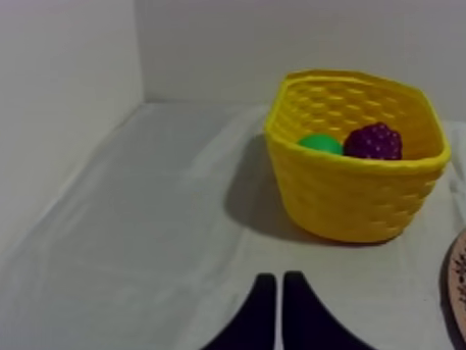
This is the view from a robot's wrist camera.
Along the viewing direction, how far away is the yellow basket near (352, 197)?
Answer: 35.5 cm
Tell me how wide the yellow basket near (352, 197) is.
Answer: 16.8 cm
